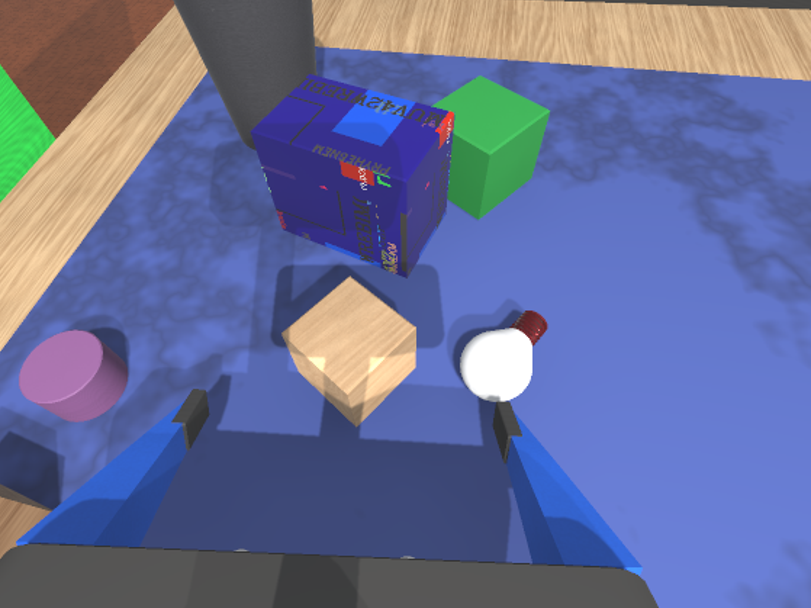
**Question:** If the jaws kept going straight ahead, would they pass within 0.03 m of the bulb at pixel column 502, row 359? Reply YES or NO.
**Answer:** NO

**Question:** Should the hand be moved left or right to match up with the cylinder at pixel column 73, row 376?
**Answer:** Going by the photo, left.

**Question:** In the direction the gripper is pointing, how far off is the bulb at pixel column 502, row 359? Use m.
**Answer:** Estimated 0.011 m.

